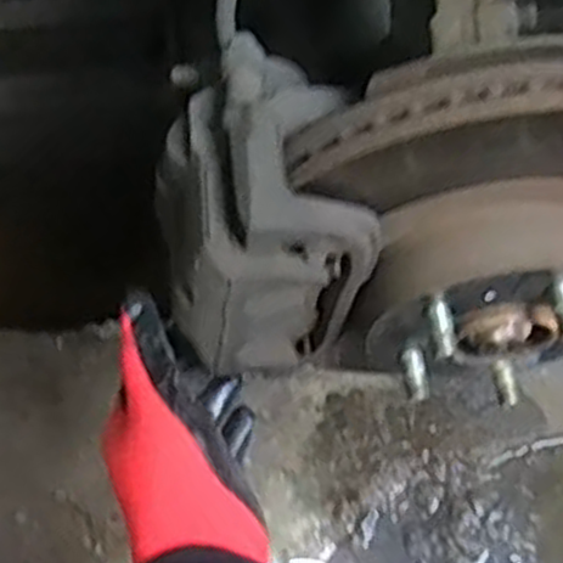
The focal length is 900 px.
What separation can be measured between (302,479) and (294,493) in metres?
0.013

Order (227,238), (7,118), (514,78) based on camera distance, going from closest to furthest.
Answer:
(514,78)
(227,238)
(7,118)

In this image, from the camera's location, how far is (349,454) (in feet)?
2.616

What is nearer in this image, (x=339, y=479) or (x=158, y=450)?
(x=158, y=450)

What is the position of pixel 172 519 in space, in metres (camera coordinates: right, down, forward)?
(-0.049, 0.105, 0.409)

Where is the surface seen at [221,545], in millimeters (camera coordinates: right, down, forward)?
(-27, 116, 411)

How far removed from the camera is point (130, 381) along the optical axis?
44.3cm

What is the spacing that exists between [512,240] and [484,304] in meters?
0.036

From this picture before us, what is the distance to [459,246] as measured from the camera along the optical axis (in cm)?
42.7

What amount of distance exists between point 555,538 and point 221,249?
1.638 feet

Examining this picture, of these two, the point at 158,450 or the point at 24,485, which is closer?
the point at 158,450

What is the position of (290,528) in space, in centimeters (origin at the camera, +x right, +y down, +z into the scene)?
(0.7, 20.6, 77.9)

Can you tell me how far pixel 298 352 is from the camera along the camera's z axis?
51.7cm

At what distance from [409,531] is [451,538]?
3.5 centimetres

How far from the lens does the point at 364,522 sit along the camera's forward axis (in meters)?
0.778

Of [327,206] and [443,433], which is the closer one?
[327,206]

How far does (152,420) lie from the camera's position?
0.427m

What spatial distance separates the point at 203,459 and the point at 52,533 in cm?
42.1

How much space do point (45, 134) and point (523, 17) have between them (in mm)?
535

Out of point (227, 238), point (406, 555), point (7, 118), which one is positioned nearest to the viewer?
point (227, 238)

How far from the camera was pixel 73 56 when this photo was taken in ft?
2.791

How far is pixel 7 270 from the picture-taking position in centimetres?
96.6

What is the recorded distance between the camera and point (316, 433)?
0.807m
